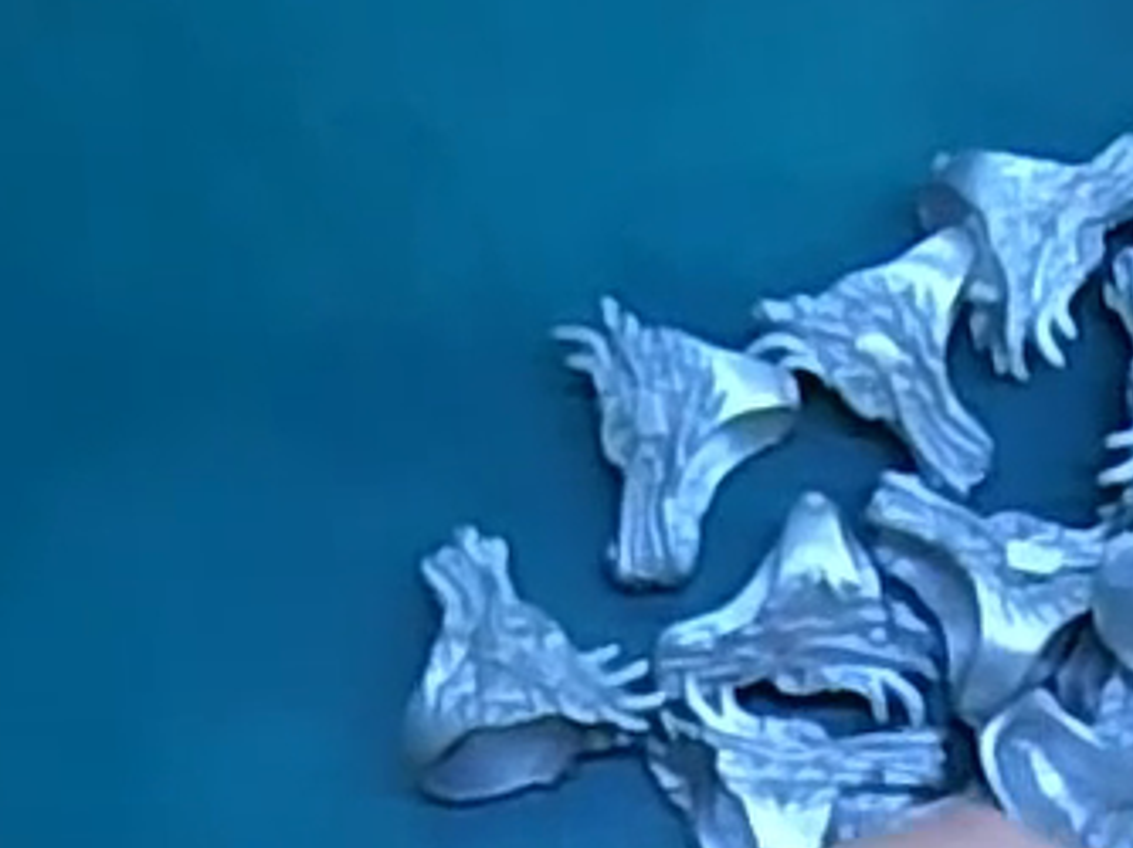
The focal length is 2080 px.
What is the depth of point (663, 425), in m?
0.288
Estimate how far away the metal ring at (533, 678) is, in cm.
29.1
